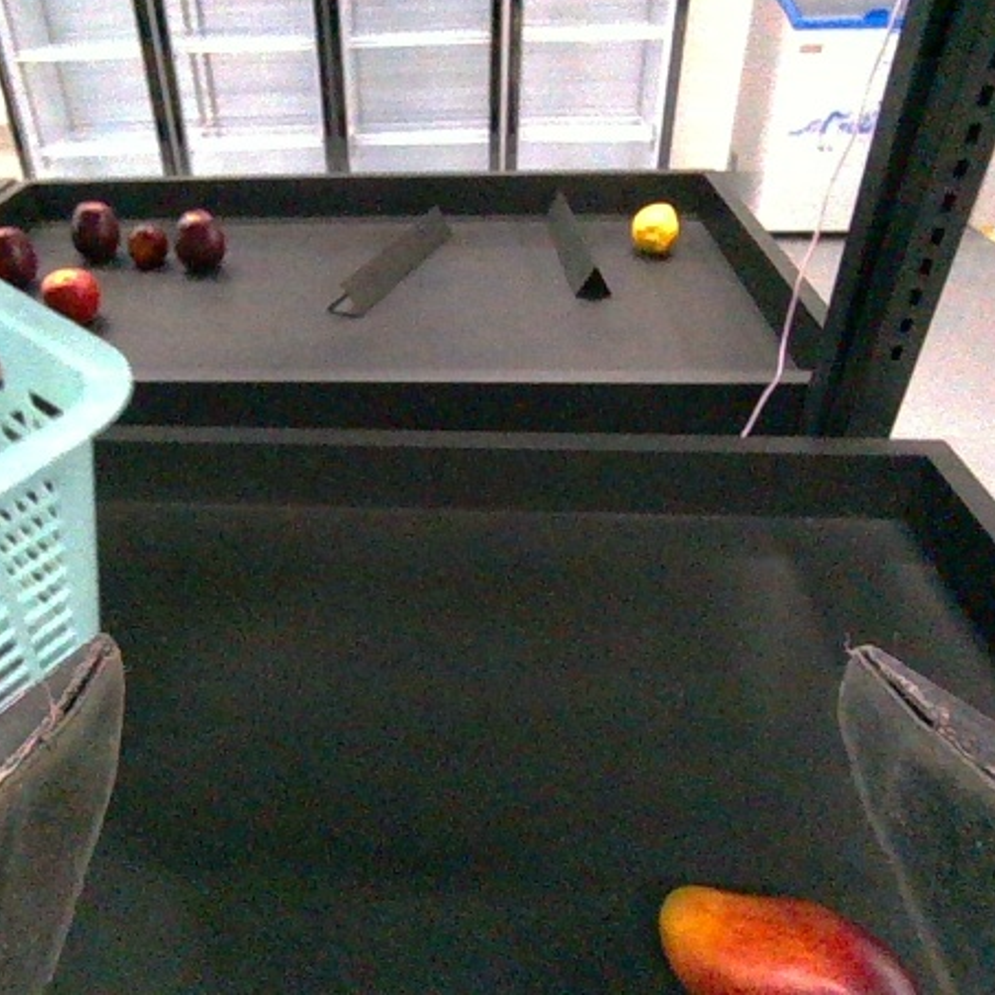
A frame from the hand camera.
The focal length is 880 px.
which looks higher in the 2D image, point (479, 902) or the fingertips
In the 2D image, the fingertips appear higher than point (479, 902).

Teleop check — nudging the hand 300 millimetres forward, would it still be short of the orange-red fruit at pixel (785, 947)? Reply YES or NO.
NO

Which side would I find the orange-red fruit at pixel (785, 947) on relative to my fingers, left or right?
Right, I think.

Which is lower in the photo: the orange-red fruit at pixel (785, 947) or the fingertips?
The orange-red fruit at pixel (785, 947) is lower in the photo.

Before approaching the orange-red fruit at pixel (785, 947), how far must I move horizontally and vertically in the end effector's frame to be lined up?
You'd move 177 millimetres right and 344 millimetres down.

